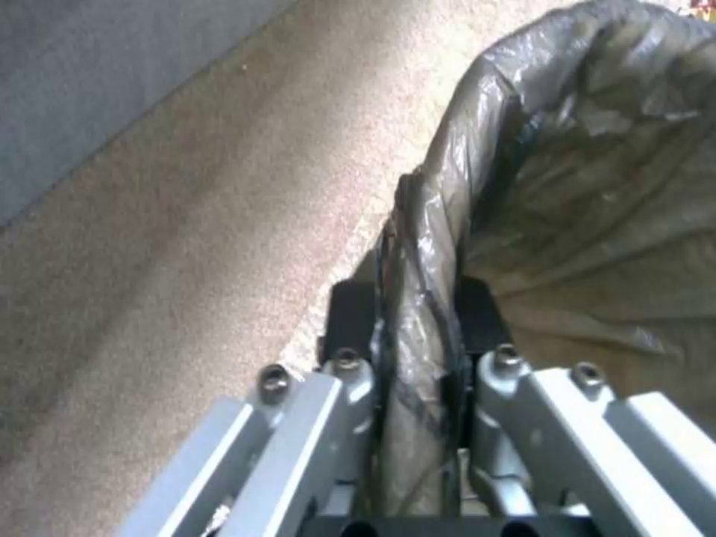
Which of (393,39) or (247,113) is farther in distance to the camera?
(393,39)

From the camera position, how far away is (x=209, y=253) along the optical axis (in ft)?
1.002

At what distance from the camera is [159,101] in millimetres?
334

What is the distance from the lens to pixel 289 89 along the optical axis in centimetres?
38.4

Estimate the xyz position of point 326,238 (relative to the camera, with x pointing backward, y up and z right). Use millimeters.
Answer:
(-343, 23, -28)

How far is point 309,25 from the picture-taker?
41.9 cm

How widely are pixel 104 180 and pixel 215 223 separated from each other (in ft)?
0.300

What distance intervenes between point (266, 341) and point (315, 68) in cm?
23.9

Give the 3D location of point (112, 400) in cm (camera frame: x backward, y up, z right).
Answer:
(-25.2, -6.8, -16.9)

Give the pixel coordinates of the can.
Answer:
(418, 312)

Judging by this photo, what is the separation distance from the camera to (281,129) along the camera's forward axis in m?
0.366

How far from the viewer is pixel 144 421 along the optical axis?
253mm

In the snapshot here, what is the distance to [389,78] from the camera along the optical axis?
0.433 metres

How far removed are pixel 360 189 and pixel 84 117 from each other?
234 mm

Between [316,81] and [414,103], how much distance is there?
0.386 ft

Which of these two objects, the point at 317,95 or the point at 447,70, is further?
the point at 447,70

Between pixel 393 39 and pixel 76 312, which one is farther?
pixel 393 39

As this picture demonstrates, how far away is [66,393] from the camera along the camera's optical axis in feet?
0.805
